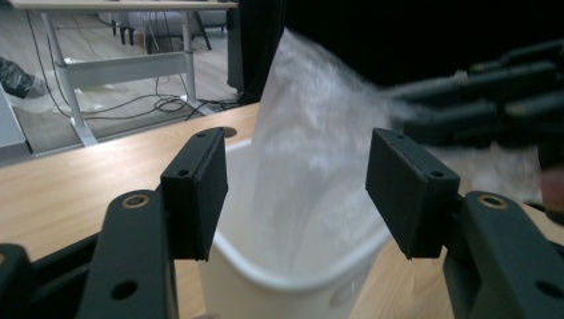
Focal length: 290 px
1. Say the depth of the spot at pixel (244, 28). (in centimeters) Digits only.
170.3
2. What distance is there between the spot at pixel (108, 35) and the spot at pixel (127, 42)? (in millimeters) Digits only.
437
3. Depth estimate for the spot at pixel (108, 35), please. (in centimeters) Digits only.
364.0
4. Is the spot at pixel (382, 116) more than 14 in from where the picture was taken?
Nope
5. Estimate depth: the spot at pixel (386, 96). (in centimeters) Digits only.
16.6
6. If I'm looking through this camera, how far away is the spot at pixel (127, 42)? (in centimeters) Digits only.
343.8
